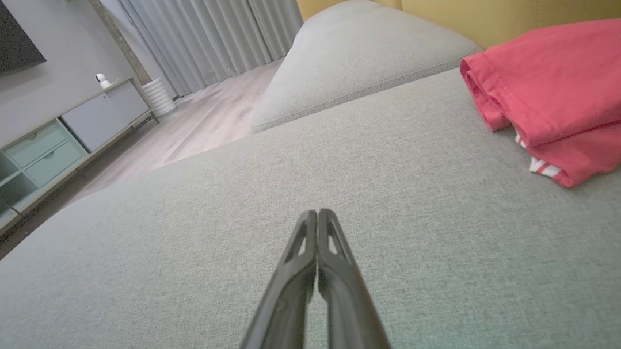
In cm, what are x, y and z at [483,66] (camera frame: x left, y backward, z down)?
(-15.6, -25.7, -9.7)

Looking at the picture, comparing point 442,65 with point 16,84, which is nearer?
point 442,65

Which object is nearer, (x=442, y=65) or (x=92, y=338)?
(x=92, y=338)

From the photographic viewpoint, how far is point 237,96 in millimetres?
2661

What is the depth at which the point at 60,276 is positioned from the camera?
1.041ft

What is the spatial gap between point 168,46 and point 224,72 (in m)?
0.733

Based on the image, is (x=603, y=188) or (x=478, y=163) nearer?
(x=603, y=188)

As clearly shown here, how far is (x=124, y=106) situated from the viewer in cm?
260.7

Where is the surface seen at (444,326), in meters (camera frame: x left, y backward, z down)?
(-0.071, -0.143, 0.081)

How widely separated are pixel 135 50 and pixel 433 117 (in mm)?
4022

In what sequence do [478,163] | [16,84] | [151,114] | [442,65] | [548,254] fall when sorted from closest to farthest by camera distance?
[548,254]
[478,163]
[442,65]
[16,84]
[151,114]

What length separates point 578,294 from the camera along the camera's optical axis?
13.2cm

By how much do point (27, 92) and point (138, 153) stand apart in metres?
0.880

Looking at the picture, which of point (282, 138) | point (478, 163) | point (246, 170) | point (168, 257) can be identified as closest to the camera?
point (478, 163)

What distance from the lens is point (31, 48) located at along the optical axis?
2.169 metres

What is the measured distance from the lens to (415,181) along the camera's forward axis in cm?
22.9

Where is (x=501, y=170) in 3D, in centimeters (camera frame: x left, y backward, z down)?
(-14.2, -20.8, -0.3)

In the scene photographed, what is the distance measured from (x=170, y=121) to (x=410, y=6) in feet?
8.175

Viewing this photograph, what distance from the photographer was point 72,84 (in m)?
2.467

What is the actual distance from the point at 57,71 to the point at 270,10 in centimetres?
217.7

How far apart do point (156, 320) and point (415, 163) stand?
0.247 metres

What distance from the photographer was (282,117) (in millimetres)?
644

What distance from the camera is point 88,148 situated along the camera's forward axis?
7.080 ft
